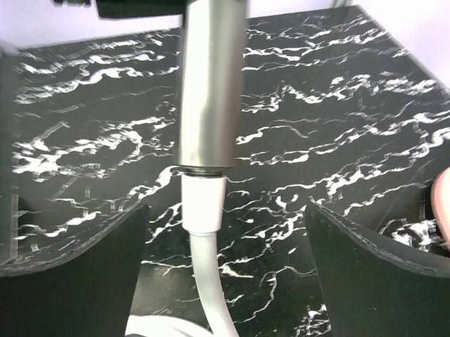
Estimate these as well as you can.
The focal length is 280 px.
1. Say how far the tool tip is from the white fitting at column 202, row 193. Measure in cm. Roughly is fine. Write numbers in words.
Two centimetres.
